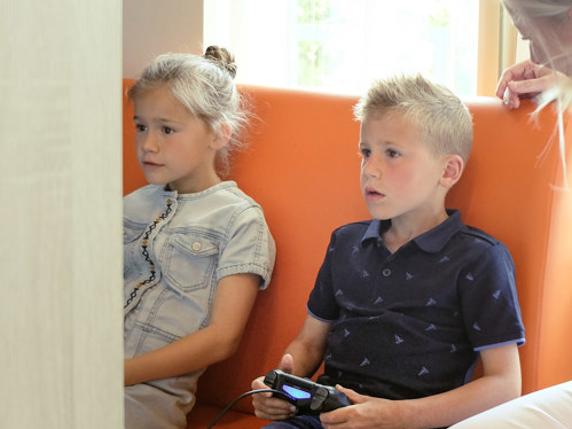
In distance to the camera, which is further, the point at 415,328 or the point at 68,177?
the point at 415,328

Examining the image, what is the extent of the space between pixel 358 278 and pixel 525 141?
36 centimetres

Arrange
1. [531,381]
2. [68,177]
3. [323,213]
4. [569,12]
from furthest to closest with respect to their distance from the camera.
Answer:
[323,213] > [531,381] > [569,12] > [68,177]

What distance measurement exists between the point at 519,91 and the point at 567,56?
0.42 metres

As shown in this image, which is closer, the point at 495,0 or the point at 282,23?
the point at 495,0

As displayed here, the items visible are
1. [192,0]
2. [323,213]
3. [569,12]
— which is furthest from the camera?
[192,0]

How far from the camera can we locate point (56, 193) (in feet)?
1.88

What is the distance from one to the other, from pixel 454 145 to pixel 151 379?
2.19 feet

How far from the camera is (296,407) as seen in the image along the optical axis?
4.59 ft

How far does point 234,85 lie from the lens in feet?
6.15

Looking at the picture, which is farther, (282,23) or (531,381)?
(282,23)

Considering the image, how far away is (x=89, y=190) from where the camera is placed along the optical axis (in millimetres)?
587

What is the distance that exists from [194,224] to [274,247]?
0.16 m

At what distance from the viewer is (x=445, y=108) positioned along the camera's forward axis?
150 cm

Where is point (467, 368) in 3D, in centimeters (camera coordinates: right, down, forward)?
(29, 25, 144)

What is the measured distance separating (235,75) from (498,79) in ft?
1.82

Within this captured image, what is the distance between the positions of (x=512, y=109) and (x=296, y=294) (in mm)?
528

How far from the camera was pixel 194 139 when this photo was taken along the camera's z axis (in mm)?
1811

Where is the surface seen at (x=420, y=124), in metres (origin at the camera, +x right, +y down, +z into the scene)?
(0.22, -0.15, 1.47)

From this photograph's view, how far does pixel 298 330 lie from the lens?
5.59 feet

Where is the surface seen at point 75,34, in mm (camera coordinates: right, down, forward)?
(-127, -109, 574)

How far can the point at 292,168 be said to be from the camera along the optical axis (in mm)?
1768

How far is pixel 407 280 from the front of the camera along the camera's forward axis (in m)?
1.48
